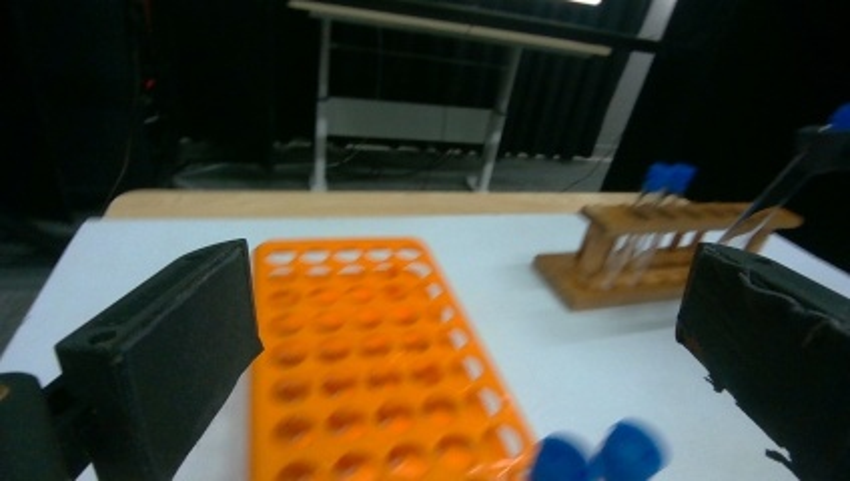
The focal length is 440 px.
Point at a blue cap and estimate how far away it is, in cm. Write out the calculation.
Pixel: (556, 455)
Opposite edges: (536, 457), (584, 457)
Size in the image = 584 - 536 = 48 px
Actual size ≈ 1.3 cm
Distance = focal length * actual size / size in the image = 440 * 1.3 / 48 = 11.9 cm
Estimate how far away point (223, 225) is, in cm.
39.8
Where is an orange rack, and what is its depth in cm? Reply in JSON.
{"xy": [381, 405], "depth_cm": 20.5}
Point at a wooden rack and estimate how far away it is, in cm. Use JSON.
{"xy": [592, 281], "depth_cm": 38.7}
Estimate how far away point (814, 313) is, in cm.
6.2
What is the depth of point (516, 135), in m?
2.511
